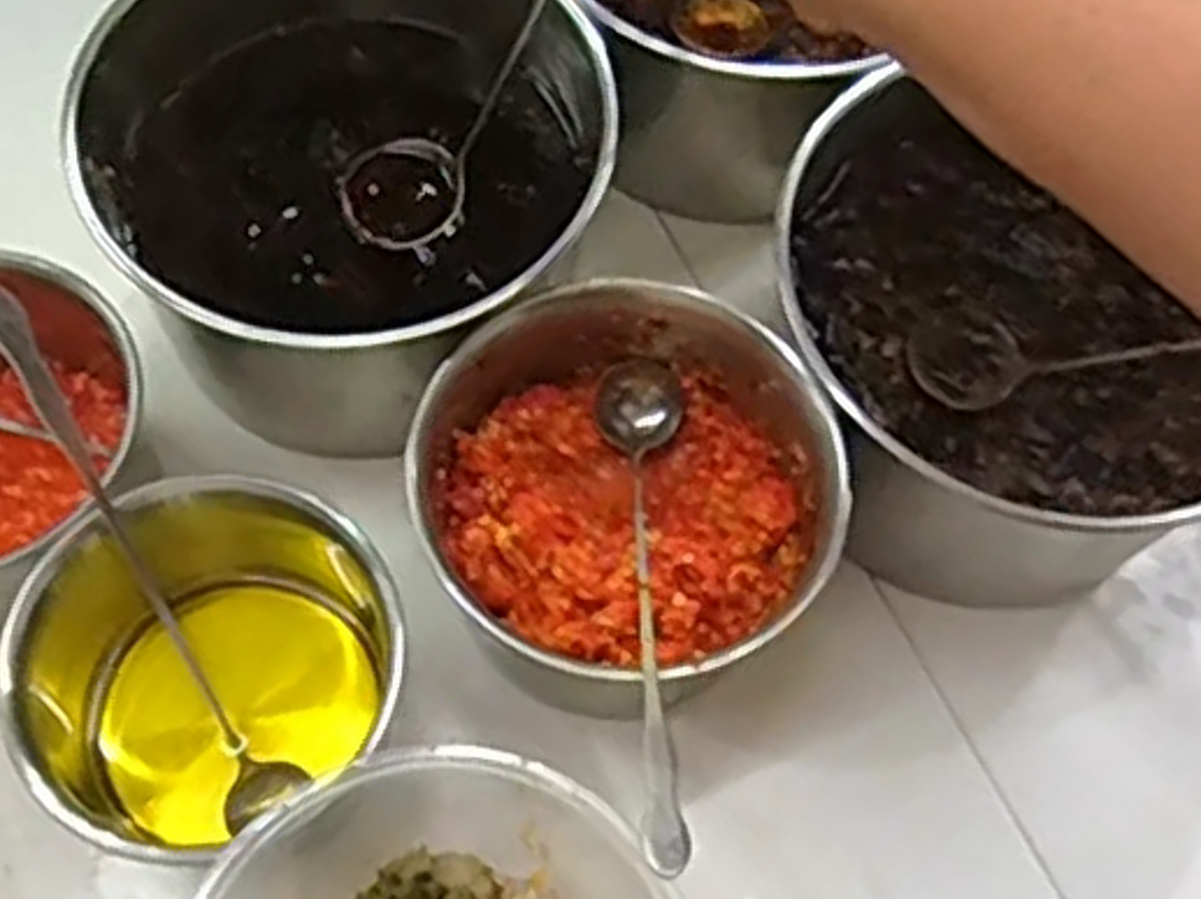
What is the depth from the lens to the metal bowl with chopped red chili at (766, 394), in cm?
55.2
